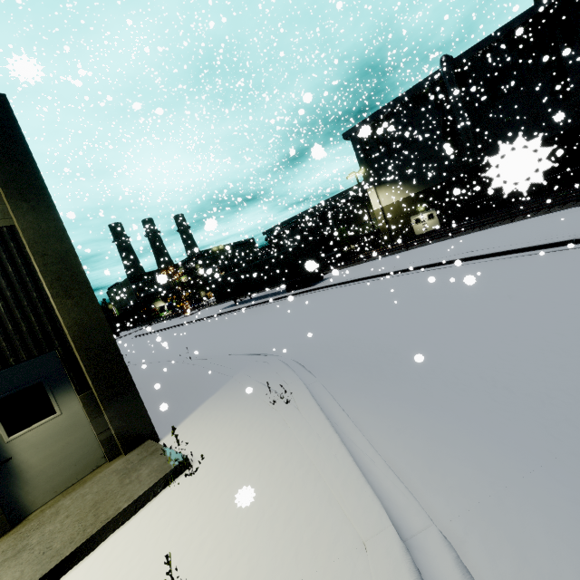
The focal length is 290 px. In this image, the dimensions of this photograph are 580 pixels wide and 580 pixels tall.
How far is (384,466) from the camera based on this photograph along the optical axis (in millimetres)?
3781

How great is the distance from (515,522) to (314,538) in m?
1.91

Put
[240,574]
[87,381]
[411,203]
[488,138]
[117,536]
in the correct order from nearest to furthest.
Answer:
[240,574], [117,536], [87,381], [488,138], [411,203]

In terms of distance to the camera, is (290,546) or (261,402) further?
(261,402)

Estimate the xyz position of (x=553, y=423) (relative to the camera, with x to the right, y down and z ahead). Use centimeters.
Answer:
(324, 164, 357)

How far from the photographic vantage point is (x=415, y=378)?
5.66 meters

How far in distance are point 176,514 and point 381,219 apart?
39451mm

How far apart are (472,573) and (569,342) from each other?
4442 millimetres

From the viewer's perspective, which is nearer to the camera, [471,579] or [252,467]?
[471,579]

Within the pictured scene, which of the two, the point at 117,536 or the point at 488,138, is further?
the point at 488,138

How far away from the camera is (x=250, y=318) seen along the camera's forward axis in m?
21.2

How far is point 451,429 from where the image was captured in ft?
13.4

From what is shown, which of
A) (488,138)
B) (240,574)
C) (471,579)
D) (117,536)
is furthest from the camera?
(488,138)

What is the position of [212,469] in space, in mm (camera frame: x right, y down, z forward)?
(-1258, 2920, 4707)

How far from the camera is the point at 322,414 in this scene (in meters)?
5.04

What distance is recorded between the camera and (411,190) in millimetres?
35844

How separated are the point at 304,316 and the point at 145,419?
31.6 feet

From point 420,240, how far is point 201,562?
28496 millimetres

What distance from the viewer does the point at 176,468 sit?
4871mm

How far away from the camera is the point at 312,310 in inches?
623

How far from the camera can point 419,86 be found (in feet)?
103

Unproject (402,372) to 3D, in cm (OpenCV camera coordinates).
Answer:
(236, 172, 607)

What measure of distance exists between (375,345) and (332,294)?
10396mm
